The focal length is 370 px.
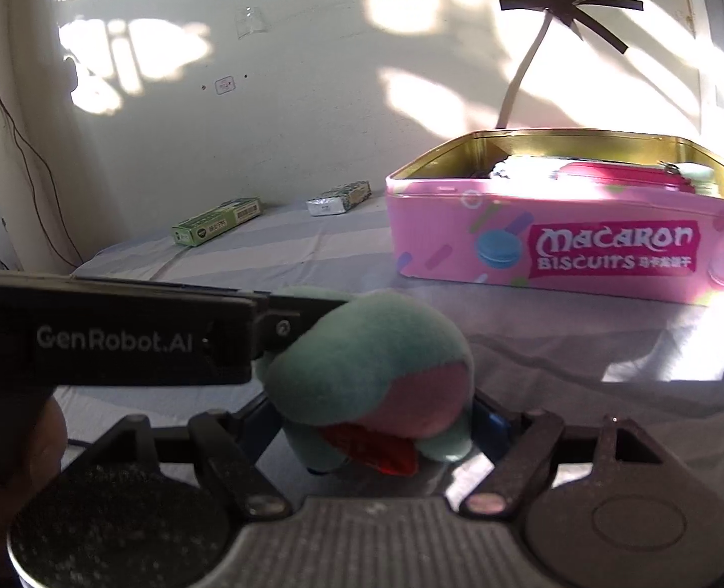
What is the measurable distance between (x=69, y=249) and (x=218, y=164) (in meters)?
0.485

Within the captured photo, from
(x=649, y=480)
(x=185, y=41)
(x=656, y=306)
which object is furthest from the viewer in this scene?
(x=185, y=41)

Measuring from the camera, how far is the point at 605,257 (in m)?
0.185

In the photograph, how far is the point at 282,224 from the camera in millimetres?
458

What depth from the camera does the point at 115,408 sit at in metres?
0.210

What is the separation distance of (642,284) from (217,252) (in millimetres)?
422

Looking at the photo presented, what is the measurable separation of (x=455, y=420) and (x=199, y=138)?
1.968 ft

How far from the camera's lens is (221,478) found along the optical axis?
0.062m

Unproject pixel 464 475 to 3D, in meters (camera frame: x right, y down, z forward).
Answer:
(0.039, 0.071, 0.129)

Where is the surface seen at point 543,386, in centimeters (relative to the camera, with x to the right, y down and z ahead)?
(8.5, 4.3, 15.6)

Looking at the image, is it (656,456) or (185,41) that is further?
(185,41)

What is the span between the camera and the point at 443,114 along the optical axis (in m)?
0.468

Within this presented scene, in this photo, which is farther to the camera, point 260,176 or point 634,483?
point 260,176

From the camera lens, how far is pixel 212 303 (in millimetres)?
69

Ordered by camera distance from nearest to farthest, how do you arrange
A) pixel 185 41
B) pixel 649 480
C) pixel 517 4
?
pixel 649 480, pixel 517 4, pixel 185 41

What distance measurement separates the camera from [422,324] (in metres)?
0.103

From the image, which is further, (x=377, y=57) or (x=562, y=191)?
(x=377, y=57)

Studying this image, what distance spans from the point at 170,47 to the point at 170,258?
35.9cm

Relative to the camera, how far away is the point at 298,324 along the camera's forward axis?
0.357ft

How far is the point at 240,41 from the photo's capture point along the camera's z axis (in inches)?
17.45

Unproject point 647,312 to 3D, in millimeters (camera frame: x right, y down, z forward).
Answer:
(169, 9, 175)

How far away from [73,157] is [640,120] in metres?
1.041

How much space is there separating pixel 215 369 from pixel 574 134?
496mm
